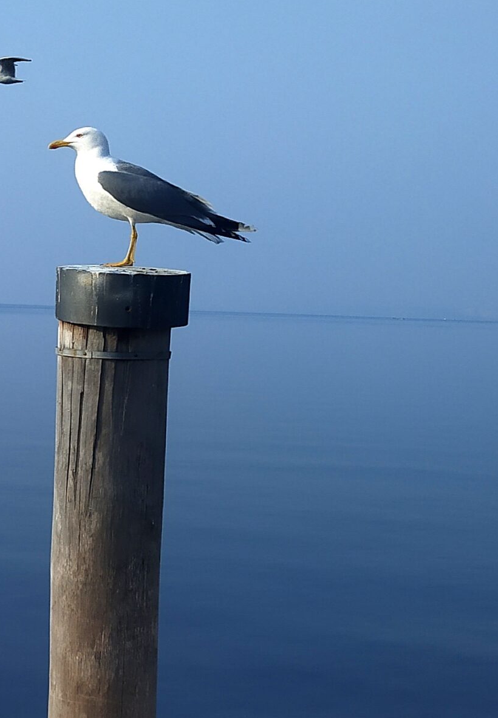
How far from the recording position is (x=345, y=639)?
1472 cm

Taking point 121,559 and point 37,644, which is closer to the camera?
point 121,559

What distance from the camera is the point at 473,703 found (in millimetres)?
12497

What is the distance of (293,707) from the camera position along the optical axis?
1218 cm

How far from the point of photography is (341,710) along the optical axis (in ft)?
39.8

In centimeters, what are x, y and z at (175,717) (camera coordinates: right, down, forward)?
(-77, 374, 1203)

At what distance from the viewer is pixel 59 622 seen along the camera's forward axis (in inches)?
194

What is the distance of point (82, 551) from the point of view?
15.9 ft

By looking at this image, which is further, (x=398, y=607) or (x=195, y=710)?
(x=398, y=607)

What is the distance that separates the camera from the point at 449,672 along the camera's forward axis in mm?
13538

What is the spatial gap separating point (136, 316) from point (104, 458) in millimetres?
605

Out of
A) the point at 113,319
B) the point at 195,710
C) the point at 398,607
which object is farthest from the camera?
the point at 398,607

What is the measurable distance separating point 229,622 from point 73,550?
10.8m

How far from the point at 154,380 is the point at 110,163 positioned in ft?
5.72

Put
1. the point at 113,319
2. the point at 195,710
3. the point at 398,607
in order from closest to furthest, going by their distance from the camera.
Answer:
the point at 113,319
the point at 195,710
the point at 398,607

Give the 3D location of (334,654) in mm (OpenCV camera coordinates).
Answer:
(1037, 3601, 14044)

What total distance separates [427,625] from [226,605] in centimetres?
279

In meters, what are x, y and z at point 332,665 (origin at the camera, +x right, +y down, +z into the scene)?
(0.98, 3.62, 13.62)

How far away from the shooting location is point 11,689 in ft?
40.7

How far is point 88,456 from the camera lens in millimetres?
4802

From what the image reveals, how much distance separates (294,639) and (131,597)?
33.2ft

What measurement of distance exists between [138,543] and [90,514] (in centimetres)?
23

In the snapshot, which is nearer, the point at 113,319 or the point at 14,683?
the point at 113,319
